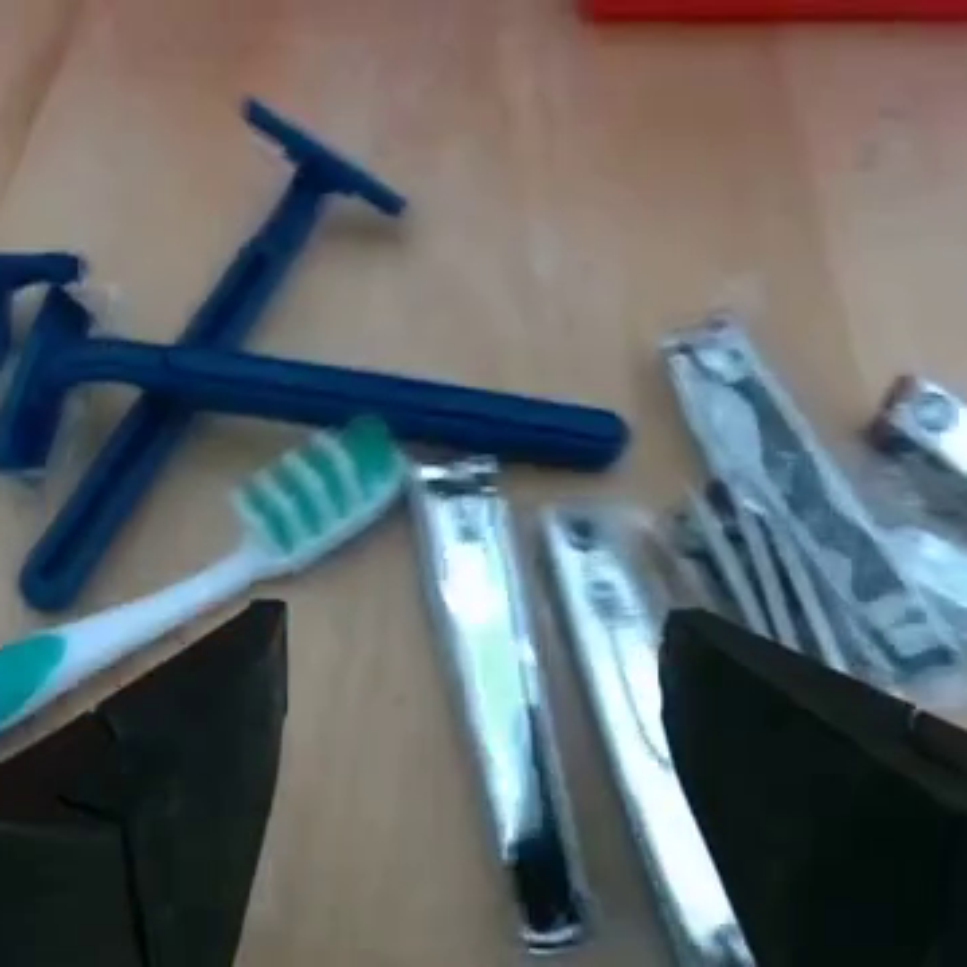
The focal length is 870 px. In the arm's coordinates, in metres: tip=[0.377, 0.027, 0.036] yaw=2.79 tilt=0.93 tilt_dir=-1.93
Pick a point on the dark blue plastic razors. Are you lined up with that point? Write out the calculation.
Dark blue plastic razors: at (192, 363)
Where the gripper would land if lowered vertically: (443, 727)
Gap right in the picture ≈ -0.043 m
Gap up in the picture ≈ 0.058 m
Picture right, in the arm's axes = (cos(yaw), sin(yaw)) = (cos(2.79), sin(2.79)) = (-0.939, 0.344)
Picture up, in the arm's axes = (-sin(yaw), cos(yaw)) = (-0.344, -0.939)
Move = gap right × picture right + gap up × picture up = -0.043 × (-0.939, 0.344) + 0.058 × (-0.344, -0.939) = (0.020, -0.069) m
Target = tip + move = (0.377, 0.027) + (0.020, -0.069) = (0.397, -0.042) m
Distance to move = √(0.020² + (-0.069)²) = 0.072 m
Lined up (within 0.02 m)? 0.072 ≥ 0.02, so no
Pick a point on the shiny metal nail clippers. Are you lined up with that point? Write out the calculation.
Shiny metal nail clippers: at (500, 705)
Where the gripper would land if lowered vertically: (443, 727)
Gap right in the picture ≈ 0.009 m
Gap up in the picture ≈ 0.001 m
Picture right, in the arm's axes = (cos(yaw), sin(yaw)) = (cos(2.79), sin(2.79)) = (-0.939, 0.344)
Picture up, in the arm's axes = (-sin(yaw), cos(yaw)) = (-0.344, -0.939)
Move = gap right × picture right + gap up × picture up = 0.009 × (-0.939, 0.344) + 0.001 × (-0.344, -0.939) = (-0.009, 0.002) m
Target = tip + move = (0.377, 0.027) + (-0.009, 0.002) = (0.368, 0.029) m
Distance to move = √((-0.009)² + 0.002²) = 0.009 m
Lined up (within 0.02 m)? 0.009 < 0.02, so yes
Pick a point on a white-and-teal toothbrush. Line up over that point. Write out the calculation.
White-and-teal toothbrush: at (100, 624)
Where the gripper would land if lowered vertically: (443, 727)
Gap right in the picture ≈ -0.055 m
Gap up in the picture ≈ 0.014 m
Picture right, in the arm's axes = (cos(yaw), sin(yaw)) = (cos(2.79), sin(2.79)) = (-0.939, 0.344)
Picture up, in the arm's axes = (-sin(yaw), cos(yaw)) = (-0.344, -0.939)
Move = gap right × picture right + gap up × picture up = -0.055 × (-0.939, 0.344) + 0.014 × (-0.344, -0.939) = (0.047, -0.032) m
Target = tip + move = (0.377, 0.027) + (0.047, -0.032) = (0.424, -0.005) m
Distance to move = √(0.047² + (-0.032)²) = 0.057 m
Lined up already (within 0.02 m)? 0.057 ≥ 0.02, so no
